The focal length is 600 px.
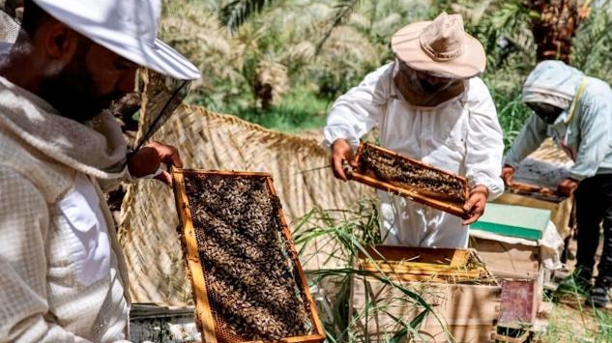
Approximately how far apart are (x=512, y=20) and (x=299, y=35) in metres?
9.62

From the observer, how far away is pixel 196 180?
2.73m

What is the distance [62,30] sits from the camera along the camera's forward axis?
1.40 meters

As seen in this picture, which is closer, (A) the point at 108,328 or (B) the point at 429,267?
(A) the point at 108,328

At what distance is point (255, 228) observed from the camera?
8.84ft

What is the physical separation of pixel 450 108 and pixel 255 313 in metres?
2.09

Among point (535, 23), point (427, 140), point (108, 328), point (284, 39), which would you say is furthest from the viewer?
point (284, 39)

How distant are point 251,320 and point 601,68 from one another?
1239 cm

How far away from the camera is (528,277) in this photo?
4.17 meters

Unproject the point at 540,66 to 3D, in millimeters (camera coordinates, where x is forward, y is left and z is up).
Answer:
(5205, -2011, 902)

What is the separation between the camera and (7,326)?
1.30 meters

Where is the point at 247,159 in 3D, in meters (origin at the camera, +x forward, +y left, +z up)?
(5.48, 0.54, 0.11)

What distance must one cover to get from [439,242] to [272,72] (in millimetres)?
11818

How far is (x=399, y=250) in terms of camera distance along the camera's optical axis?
11.7 ft

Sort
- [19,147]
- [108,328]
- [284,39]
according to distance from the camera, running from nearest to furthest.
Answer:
[19,147] < [108,328] < [284,39]

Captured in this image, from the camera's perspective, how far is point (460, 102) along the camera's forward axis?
3.78 meters

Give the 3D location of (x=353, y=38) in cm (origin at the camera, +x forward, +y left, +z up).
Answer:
(1759, -138, 390)

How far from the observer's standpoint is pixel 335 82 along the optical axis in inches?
703

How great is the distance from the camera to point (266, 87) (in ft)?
49.9

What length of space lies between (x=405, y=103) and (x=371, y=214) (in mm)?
1113

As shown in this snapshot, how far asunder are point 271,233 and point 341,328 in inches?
37.7

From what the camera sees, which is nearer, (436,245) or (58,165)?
(58,165)
